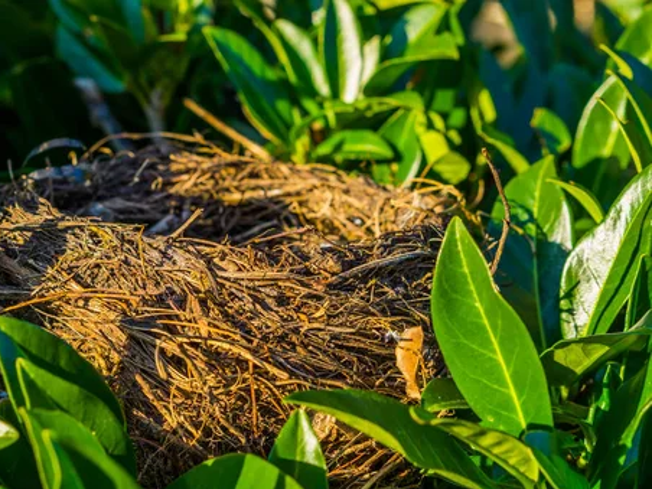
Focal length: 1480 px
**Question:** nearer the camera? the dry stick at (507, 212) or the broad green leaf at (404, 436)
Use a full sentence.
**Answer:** The nearer to the camera, of the dry stick at (507, 212) and the broad green leaf at (404, 436), is the broad green leaf.

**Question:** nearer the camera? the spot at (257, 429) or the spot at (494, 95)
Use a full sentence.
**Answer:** The nearer to the camera, of the spot at (257, 429) and the spot at (494, 95), is the spot at (257, 429).

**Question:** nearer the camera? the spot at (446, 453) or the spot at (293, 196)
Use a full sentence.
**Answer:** The nearer to the camera, of the spot at (446, 453) and the spot at (293, 196), is the spot at (446, 453).

